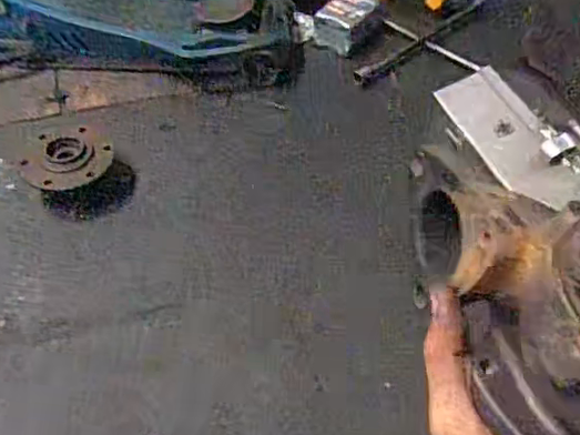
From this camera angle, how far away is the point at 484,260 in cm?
27.9

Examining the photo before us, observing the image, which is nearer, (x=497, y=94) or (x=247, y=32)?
(x=497, y=94)

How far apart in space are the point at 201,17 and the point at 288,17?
19.7 centimetres

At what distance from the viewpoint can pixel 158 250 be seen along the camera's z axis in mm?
1135

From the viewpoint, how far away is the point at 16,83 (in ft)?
4.760

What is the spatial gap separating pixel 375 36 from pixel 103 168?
0.714 meters

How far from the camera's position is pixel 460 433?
0.282 m

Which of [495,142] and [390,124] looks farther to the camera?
[390,124]

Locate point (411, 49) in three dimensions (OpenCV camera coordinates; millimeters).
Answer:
(264, -362, 1410)

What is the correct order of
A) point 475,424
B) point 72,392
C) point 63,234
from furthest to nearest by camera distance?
point 63,234
point 72,392
point 475,424

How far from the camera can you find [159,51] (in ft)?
4.598

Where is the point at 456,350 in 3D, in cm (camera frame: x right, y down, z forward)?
(7.7, 6.2, 29.3)

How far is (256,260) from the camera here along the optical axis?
1.158 meters

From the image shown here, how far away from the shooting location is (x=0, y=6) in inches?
54.76

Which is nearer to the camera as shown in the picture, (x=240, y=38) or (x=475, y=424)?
(x=475, y=424)

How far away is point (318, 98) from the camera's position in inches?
56.40

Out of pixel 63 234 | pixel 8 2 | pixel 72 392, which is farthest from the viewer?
pixel 8 2

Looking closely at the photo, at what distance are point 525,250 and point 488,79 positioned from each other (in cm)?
92.7

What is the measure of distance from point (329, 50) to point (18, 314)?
0.886 metres

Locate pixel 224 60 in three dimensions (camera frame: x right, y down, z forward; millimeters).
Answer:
(-143, -340, 1406)

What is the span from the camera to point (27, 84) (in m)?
1.449

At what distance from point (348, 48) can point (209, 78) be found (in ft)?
1.038

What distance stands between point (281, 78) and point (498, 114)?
519 millimetres
